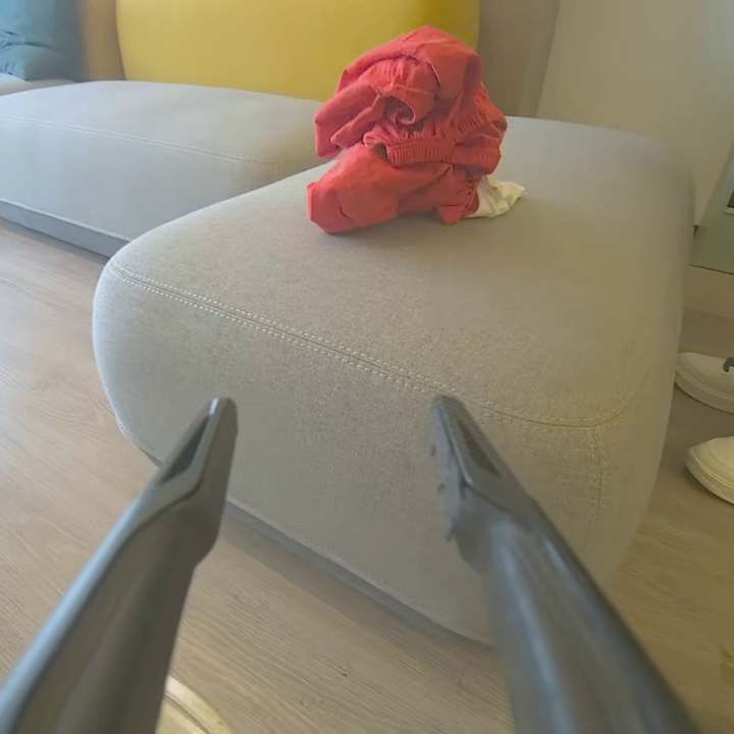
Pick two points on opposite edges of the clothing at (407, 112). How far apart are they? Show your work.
True span ≈ 15.8 cm
Edges: (401, 37), (416, 213)
Span in the image = √((416 - 401)² + (213 - 37)²) = 177 px
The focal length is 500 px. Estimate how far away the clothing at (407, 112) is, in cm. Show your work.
Distance = focal length × true span / span in the image = 500 × 15.8 / 177 = 44.6 cm
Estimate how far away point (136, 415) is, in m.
0.563
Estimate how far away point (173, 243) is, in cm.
51.4
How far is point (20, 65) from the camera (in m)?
1.534
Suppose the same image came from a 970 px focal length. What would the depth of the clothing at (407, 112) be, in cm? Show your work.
Distance = focal length × true span / span in the image = 970 × 15.8 / 177 = 86.6 cm
